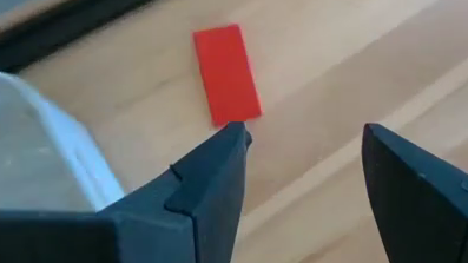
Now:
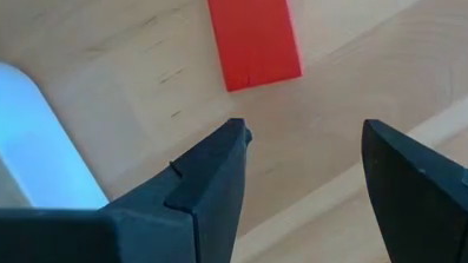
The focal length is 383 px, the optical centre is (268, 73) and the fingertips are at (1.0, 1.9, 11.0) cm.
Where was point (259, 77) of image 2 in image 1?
[234, 116]
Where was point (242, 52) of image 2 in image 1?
[223, 101]
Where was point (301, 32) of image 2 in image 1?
[259, 88]
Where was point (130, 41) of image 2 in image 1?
[150, 98]
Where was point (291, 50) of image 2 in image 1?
[254, 98]
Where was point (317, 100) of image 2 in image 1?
[273, 131]
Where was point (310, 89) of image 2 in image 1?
[268, 124]
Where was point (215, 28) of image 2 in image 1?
[205, 86]
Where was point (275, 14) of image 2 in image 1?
[243, 77]
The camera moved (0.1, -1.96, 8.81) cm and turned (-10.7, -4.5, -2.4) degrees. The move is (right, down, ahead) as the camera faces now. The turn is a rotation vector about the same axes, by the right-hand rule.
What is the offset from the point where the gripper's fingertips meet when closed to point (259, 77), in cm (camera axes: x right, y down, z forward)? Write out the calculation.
Match in image 1: (234, 116)
Lens distortion: small
Corrected for the turn = (234, 116) rotated by (10.7, 4.5, 2.4) degrees = (264, 43)
Shift in y = 43 - 77 = -34 px
Pixels from centre = 43 - 73 = -30 px
Depth = (focal length * move down - pixels from centre * move ahead) / shift = (383 * (-1.96) - (-30) * 8.81) / (-34) = (-750.68 - (-264.3)) / (-34) = -486.38 / (-34) = 14.3 cm
Right of the camera = (x - centre x) * depth / focal length = (259 - 268) * 14.3 / 383 = -0.3 cm
Down from the camera = (y - centre y) * depth / focal length = (77 - 73) * 14.3 / 383 = 0.1 cm
Offset = (right, down, depth) - fingertips = (-0.3, 0.1, 14.3) - (1.0, 1.9, 11.0) = (-1.3, -1.8, 3.3) cm
Would closing now pinch that exact spot? no
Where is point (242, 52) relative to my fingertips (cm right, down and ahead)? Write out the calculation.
Match in image 1: (223, 101)
Lens distortion: small
Corrected for the turn = (223, 101) rotated by (10.7, 4.5, 2.4) degrees = (254, 28)
Shift in y = 28 - 52 = -24 px
Pixels from centre = 28 - 73 = -45 px
Depth = (focal length * move down - pixels from centre * move ahead) / shift = (383 * (-1.96) - (-45) * 8.81) / (-24) = (-750.68 - (-396.45)) / (-24) = -354.23 / (-24) = 14.8 cm
Right of the camera = (x - centre x) * depth / focal length = (242 - 268) * 14.8 / 383 = -1.0 cm
Down from the camera = (y - centre y) * depth / focal length = (52 - 73) * 14.8 / 383 = -0.8 cm
Offset = (right, down, depth) - fingertips = (-1.0, -0.8, 14.8) - (1.0, 1.9, 11.0) = (-2.0, -2.7, 3.8) cm
Would closing now pinch that exact spot? no
